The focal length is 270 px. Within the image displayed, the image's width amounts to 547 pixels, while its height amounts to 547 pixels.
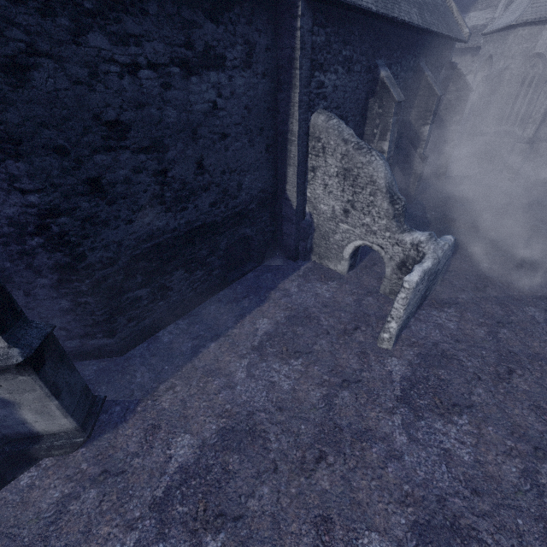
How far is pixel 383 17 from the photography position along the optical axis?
794cm

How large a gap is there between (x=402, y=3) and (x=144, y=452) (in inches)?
567

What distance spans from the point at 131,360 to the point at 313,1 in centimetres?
941

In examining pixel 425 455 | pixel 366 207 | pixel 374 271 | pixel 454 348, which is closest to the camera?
pixel 425 455

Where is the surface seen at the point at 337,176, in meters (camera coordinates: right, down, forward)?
(1.83, -2.79, 7.86)

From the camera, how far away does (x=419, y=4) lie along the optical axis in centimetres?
1021

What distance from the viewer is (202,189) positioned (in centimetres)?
665

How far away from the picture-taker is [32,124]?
404 centimetres

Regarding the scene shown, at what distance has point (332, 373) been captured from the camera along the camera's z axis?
611cm

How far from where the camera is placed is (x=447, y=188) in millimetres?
16234

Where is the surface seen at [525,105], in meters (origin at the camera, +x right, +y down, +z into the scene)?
(14.65, -9.78, 15.92)

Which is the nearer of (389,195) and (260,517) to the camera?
(260,517)

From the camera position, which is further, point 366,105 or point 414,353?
point 366,105

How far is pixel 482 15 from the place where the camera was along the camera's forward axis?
19500 mm

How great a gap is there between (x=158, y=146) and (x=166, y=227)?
170cm

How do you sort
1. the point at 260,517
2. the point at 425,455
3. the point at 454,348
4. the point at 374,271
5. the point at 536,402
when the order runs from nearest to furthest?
1. the point at 260,517
2. the point at 425,455
3. the point at 536,402
4. the point at 454,348
5. the point at 374,271

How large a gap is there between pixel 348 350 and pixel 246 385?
8.34ft

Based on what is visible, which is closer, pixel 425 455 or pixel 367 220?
pixel 425 455

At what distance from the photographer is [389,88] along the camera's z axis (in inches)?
360

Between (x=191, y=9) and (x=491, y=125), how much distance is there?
20.0 meters

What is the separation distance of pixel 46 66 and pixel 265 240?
6.55 meters

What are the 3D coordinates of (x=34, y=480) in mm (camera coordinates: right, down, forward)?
(-3978, 3452, 4555)

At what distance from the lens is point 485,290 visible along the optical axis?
836cm
